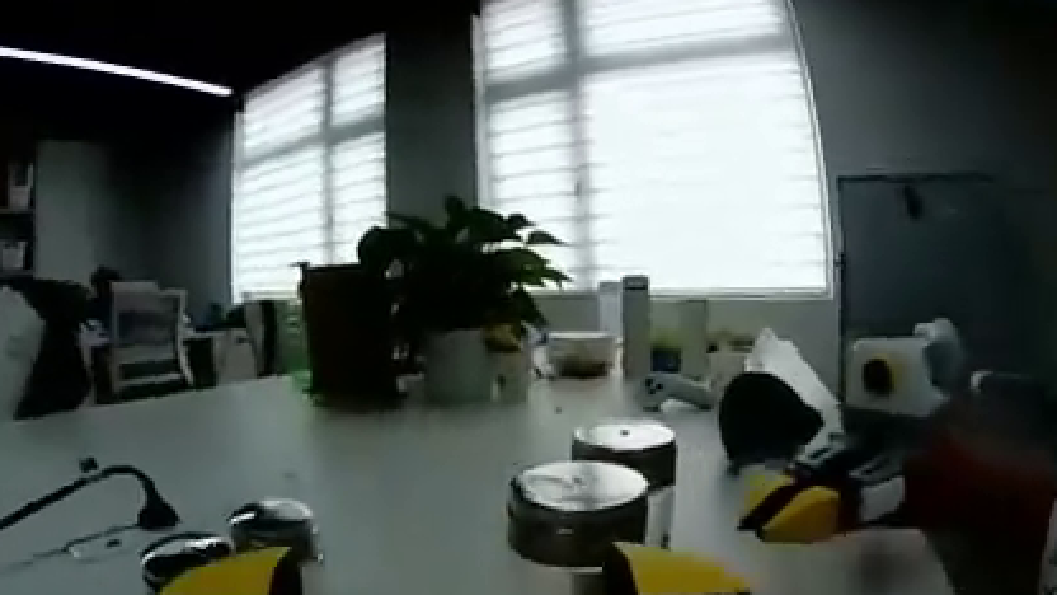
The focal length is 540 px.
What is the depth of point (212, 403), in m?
0.950
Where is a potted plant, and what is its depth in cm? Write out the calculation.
Location: (458, 273)
Endpoints: (394, 328), (546, 257)
Size in pixels = √((546 - 394)² + (328 - 257)²) = 168 px
Real size ≈ 30.8 cm
Depth = focal length × real size / size in pixels = 540 × 30.8 / 168 = 99.0 cm
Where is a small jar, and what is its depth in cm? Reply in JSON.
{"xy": [572, 512], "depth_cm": 17.1}
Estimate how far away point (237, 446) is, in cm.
66.8
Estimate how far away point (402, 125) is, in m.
3.124
